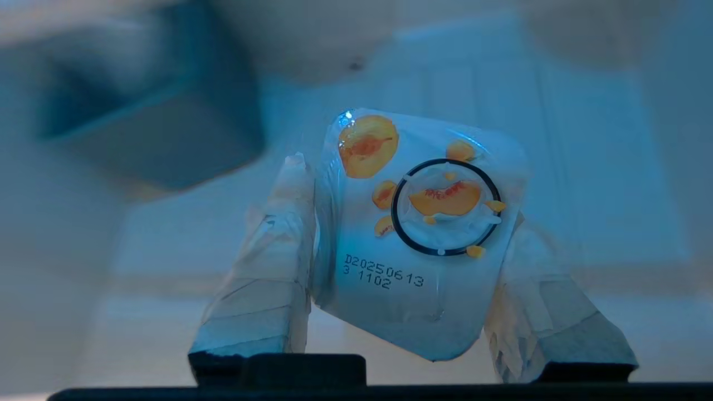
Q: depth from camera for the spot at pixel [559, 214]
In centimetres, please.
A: 16.0 centimetres
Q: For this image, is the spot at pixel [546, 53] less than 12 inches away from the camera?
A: yes
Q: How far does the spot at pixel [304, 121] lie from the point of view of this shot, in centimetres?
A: 22.4 centimetres
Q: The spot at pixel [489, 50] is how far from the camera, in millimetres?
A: 201 millimetres
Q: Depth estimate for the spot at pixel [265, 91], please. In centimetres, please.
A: 23.8 centimetres
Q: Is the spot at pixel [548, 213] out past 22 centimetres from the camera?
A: no
